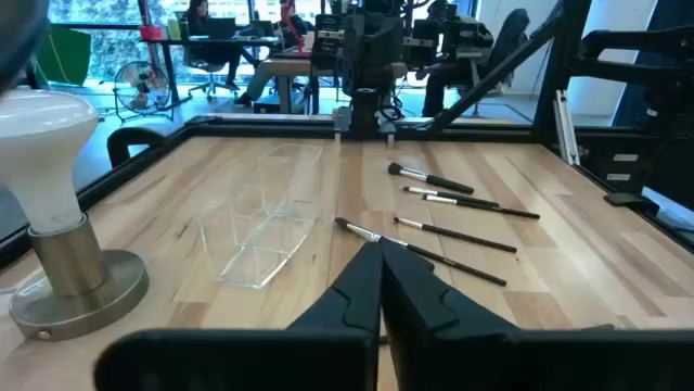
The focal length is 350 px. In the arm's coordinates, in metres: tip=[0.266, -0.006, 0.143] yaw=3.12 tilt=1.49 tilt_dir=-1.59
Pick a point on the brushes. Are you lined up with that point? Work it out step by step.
Brushes: pixel (468, 202)
Spot straight below the gripper: below the image
Offset right in the image ≈ 0.146 m
Offset up in the image ≈ 0.335 m
Image right, in the arm's axes = (cos(yaw), sin(yaw)) = (cos(3.12), sin(3.12)) = (-1.000, 0.022)
Image up, in the arm's axes = (-sin(yaw), cos(yaw)) = (-0.022, -1.000)
Move = offset right × image right + offset up × image up = 0.146 × (-1.000, 0.022) + 0.335 × (-0.022, -1.000) = (-0.153, -0.332) m
New position = tip + move = (0.266, -0.006) + (-0.153, -0.332) = (0.113, -0.338) m
Distance to move = √((-0.153)² + (-0.332)²) = 0.366 m
Lined up (within 0.02 m)? 0.366 ≥ 0.02, so no
